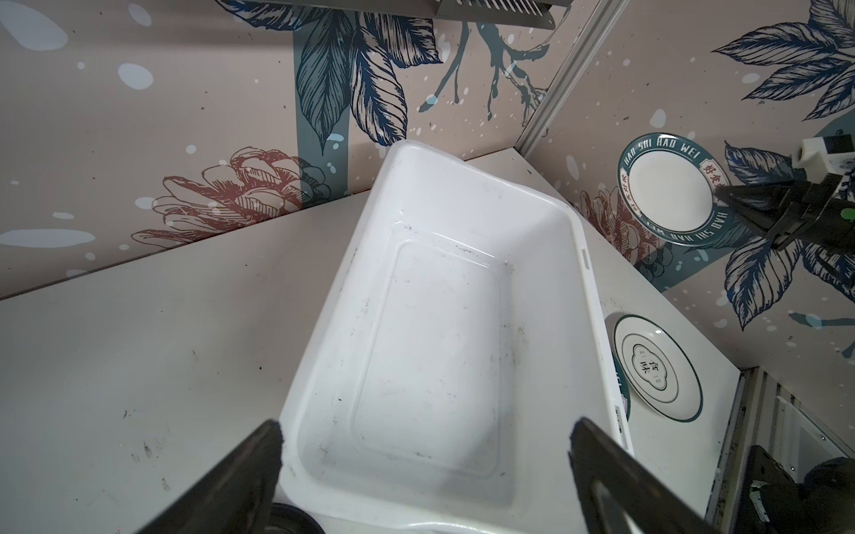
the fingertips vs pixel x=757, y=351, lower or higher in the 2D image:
lower
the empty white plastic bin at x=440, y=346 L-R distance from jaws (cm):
2.6 to the right
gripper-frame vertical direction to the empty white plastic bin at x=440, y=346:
down
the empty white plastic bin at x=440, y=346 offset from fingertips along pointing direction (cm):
28.2
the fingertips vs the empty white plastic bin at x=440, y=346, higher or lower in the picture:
lower
